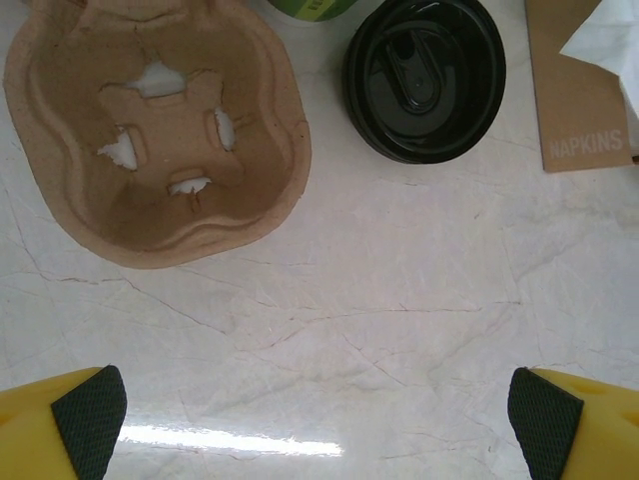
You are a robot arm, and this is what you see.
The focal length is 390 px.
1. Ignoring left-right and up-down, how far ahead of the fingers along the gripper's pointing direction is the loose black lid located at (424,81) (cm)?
Approx. 17.1 cm.
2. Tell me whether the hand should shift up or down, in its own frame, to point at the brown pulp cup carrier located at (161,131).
You'd move up.
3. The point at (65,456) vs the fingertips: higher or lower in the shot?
The point at (65,456) is lower in the shot.
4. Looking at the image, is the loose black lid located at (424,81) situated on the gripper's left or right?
Right, I think.
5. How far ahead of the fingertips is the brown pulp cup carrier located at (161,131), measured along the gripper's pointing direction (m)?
0.129 m more.
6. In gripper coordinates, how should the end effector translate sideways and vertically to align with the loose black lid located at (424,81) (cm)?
Go 6.3 cm to the right and 5.7 cm up.
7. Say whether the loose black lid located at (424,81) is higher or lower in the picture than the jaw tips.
In the picture, the loose black lid located at (424,81) appears higher than the jaw tips.
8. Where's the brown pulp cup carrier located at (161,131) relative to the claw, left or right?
I'm going with left.
